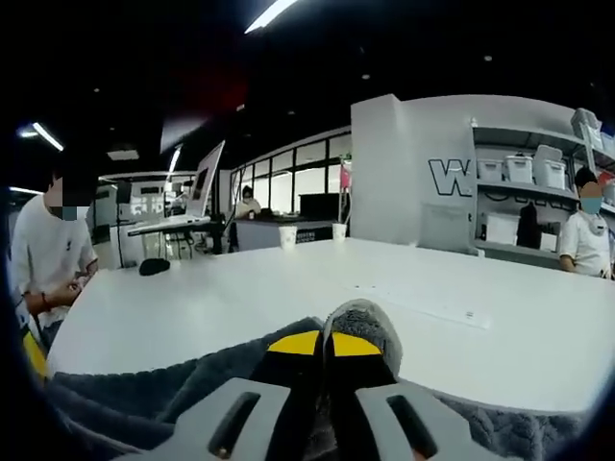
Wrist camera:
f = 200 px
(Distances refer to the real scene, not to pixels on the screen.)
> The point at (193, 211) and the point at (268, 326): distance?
Roughly 56.2 centimeters.
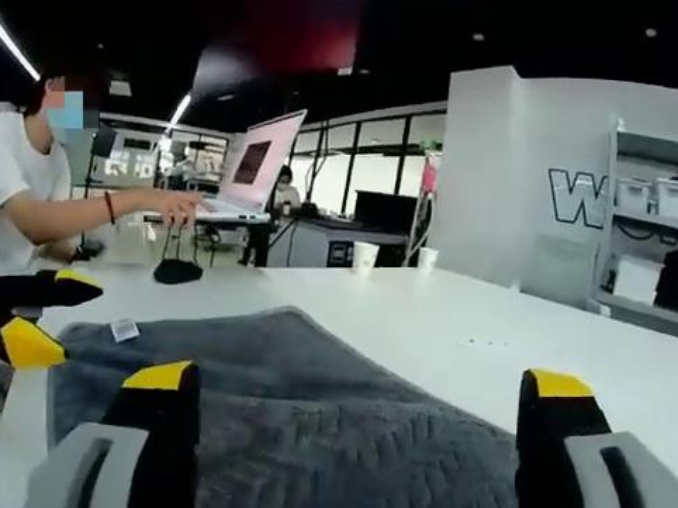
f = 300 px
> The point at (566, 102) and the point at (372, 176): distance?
Roughly 287.9 centimeters.
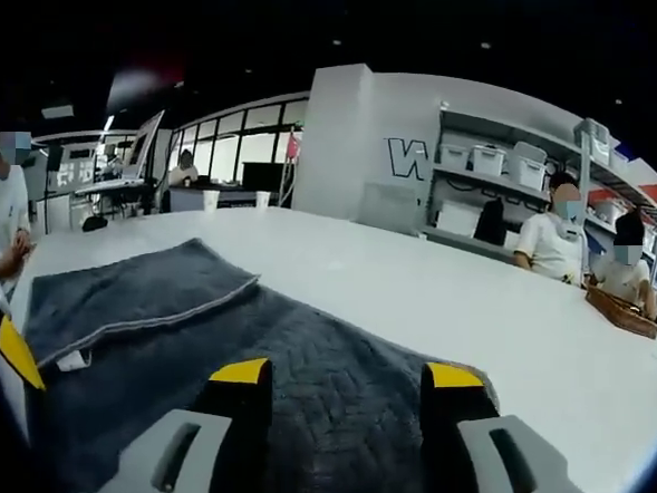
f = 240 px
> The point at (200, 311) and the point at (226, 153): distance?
Roughly 506.6 centimeters.
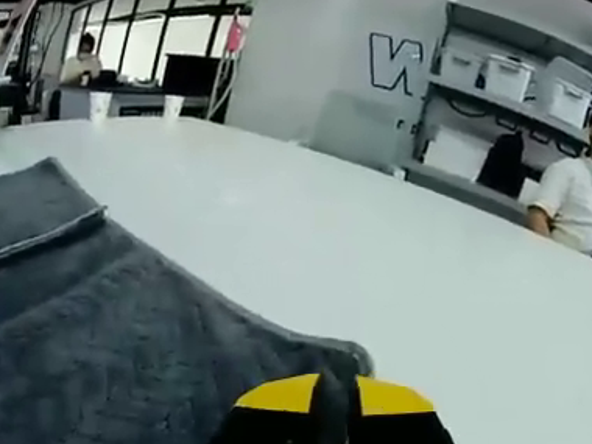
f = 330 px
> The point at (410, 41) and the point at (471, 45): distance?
Roughly 48.8 centimeters.
